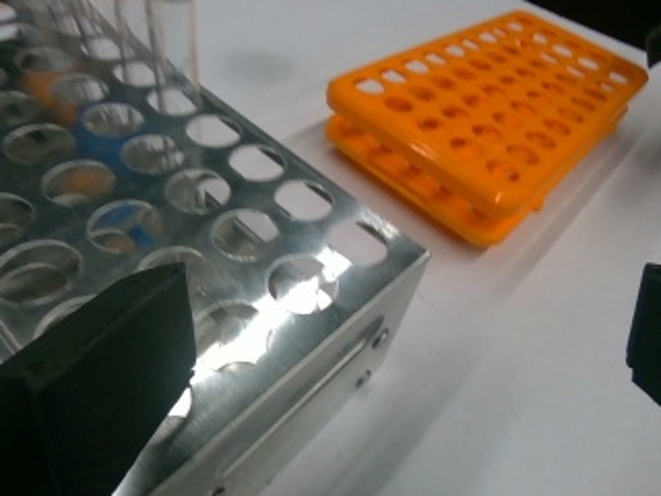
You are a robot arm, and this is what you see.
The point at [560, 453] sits 17 centimetres from the camera.
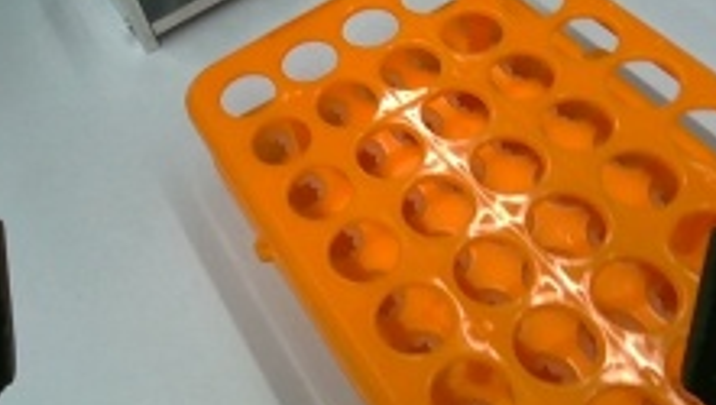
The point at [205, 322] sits 23 centimetres from the camera.
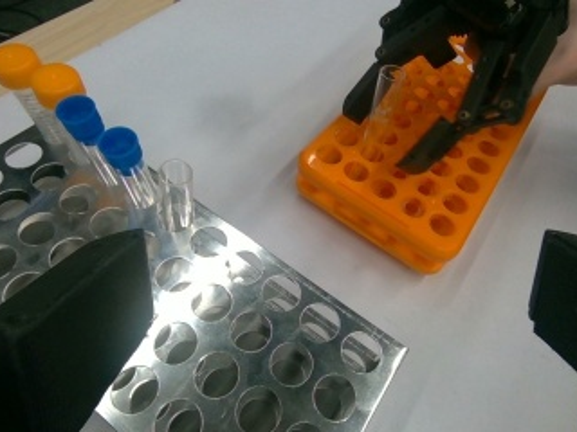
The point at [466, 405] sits 24 centimetres from the camera.
